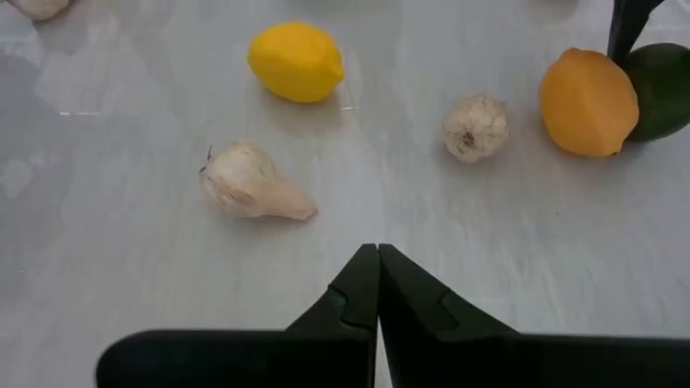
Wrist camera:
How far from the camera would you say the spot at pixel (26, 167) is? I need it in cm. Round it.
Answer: 23 centimetres, roughly.
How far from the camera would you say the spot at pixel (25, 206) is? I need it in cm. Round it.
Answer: 21 centimetres, roughly.
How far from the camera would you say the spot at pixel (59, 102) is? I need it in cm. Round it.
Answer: 25 centimetres, roughly.
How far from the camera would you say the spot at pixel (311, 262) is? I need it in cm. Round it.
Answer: 20 centimetres, roughly.
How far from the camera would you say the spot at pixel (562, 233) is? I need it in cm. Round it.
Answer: 22 centimetres, roughly.
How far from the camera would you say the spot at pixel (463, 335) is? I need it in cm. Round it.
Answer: 6 centimetres, roughly.
